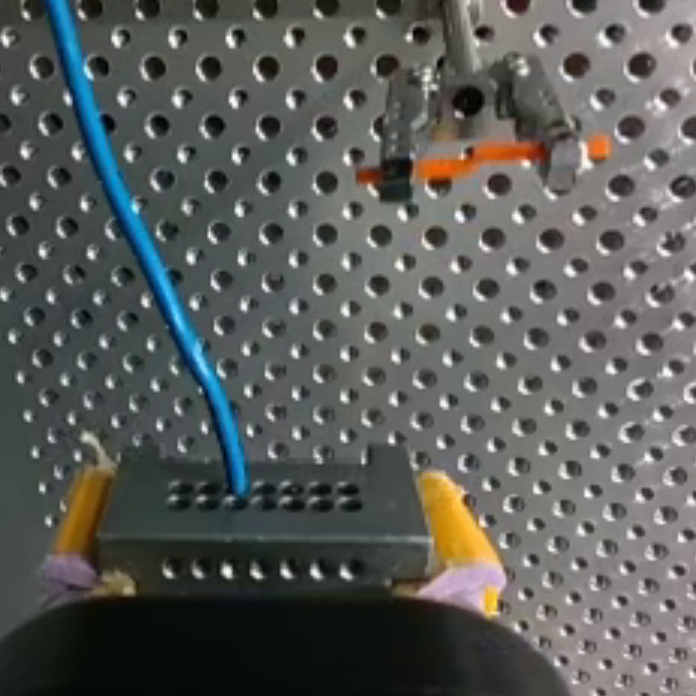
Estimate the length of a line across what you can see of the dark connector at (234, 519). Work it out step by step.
True span ≈ 4.1 cm
Edge pixels: (94, 519), (423, 519)
Apparent span = 423 - 94 = 329 px
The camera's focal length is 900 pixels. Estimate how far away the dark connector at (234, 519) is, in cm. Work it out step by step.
Depth = focal length * true span / apparent span = 900 * 4.1 / 329 = 11.2 cm
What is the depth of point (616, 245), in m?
0.32
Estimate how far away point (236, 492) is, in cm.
11.7
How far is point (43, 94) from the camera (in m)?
0.33
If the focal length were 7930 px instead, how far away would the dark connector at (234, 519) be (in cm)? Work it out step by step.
Depth = focal length * true span / apparent span = 7930 * 4.1 / 329 = 98.8 cm
